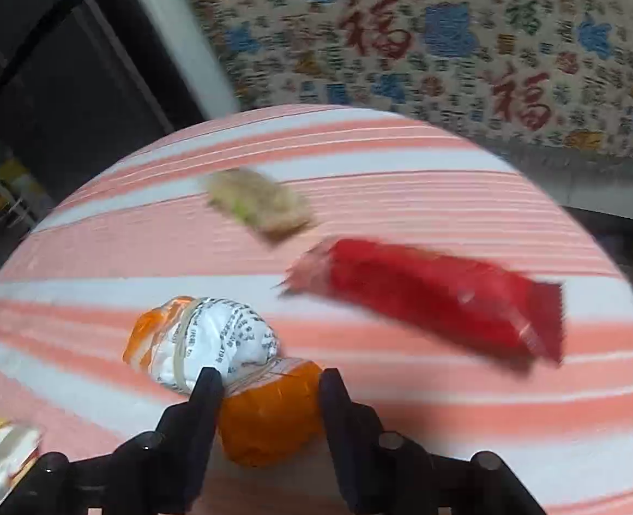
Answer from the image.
**Which one's further back, pixel 254,438 or pixel 158,195?**
Pixel 158,195.

**How far is pixel 381,472 from me, looking through this camera? No need to be exact.**
7 cm.

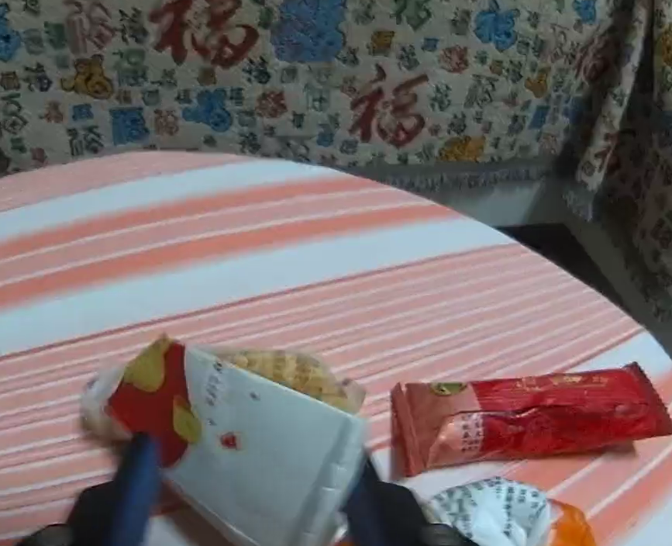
**Which one's further back, pixel 367,146 or pixel 103,80?**
Pixel 367,146.

**How far is pixel 315,302 from me, looking through this camera? No need to be exact.**
21 cm.

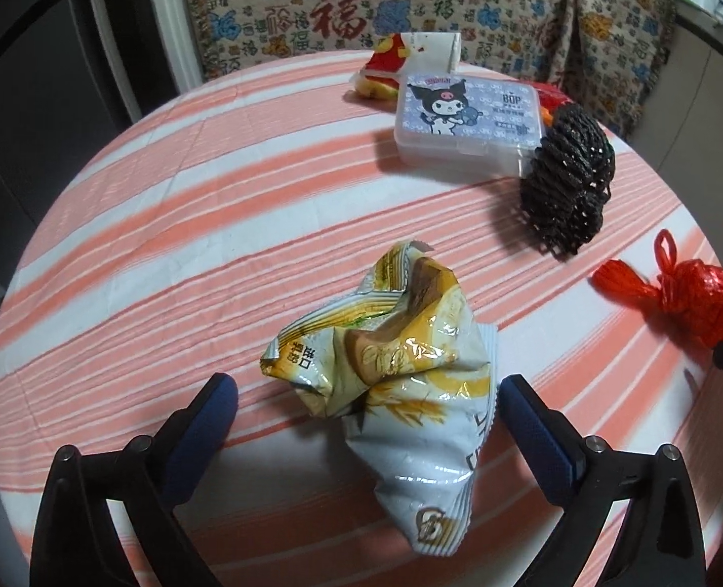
**Which one's further back, pixel 128,120 or pixel 485,67?**
Pixel 485,67.

**How far is pixel 221,253 from me, looking through this camera? No need to be exact.**
15 cm.

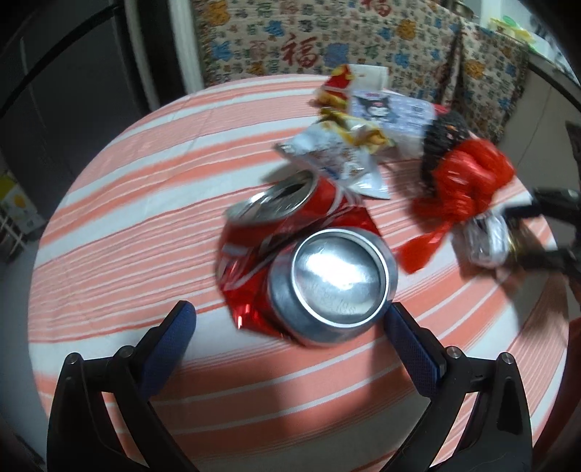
**Which one's further back, pixel 460,326 or pixel 167,198?**
Pixel 167,198.

**How far is pixel 471,324 from me, looking through this camera? No need to be exact.**
10 cm.

